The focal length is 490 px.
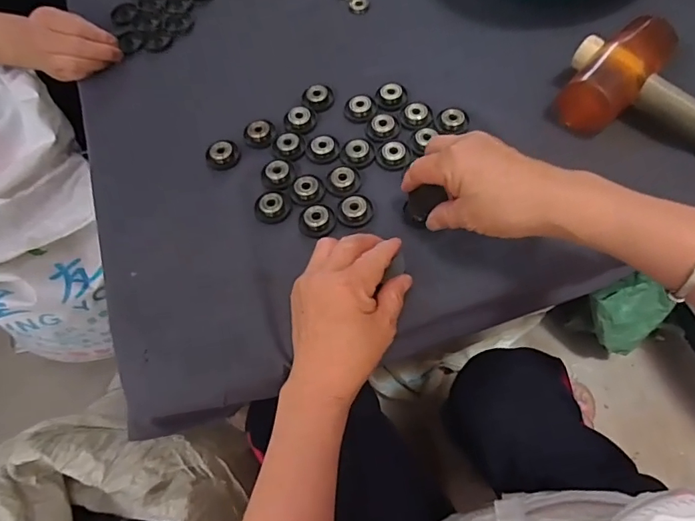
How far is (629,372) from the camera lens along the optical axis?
2.739 feet

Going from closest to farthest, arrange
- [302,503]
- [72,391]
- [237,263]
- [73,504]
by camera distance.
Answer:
[302,503], [237,263], [73,504], [72,391]

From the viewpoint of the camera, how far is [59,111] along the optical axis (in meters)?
0.643

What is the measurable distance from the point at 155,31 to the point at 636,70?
0.521m

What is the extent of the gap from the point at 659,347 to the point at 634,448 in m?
0.188

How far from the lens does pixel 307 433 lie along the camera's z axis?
1.049ft

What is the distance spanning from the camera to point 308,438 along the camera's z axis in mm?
318

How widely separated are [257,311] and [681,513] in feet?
0.998

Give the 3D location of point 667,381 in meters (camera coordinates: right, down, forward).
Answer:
(0.558, 0.210, 0.823)

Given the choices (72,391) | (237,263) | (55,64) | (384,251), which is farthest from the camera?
(72,391)

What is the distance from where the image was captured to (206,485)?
56.5 centimetres

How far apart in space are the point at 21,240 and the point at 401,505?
55.9cm

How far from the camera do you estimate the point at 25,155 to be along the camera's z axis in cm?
61.9

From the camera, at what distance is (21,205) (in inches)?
24.18

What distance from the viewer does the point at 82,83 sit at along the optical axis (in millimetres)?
571

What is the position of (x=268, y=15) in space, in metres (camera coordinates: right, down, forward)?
(-0.094, -0.291, 0.595)

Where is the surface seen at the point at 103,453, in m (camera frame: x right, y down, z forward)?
(-0.280, 0.223, 0.567)

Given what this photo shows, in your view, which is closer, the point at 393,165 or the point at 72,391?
the point at 393,165

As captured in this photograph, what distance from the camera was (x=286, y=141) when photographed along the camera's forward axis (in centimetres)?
47.9

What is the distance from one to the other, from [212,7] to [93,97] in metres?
0.183

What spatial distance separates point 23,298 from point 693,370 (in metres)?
1.033

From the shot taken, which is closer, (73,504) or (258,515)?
(258,515)

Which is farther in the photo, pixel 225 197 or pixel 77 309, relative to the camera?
pixel 77 309
